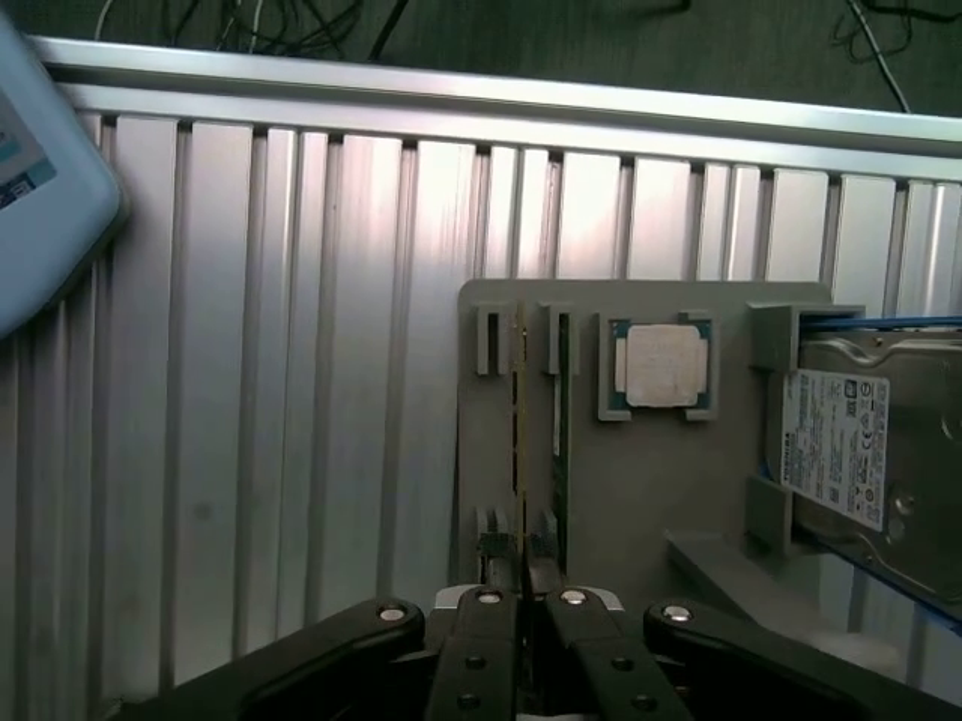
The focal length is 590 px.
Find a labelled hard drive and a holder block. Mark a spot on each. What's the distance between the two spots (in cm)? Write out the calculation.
Labelled hard drive: pixel (844, 449), depth: about 25.7 cm
Holder block: pixel (632, 494), depth: about 32.6 cm
Offset across the image: about 8.3 cm
Depth offset = 32.6 - 25.7 = 6.9 cm
Total distance = sqrt(offset across the image^2 + depth offset^2) = sqrt(8.3^2 + 6.9^2) = 10.8 cm
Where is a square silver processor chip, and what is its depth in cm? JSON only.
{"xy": [660, 367], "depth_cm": 31.0}
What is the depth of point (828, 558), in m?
0.342
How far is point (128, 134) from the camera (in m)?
0.313
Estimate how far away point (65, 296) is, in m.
0.314
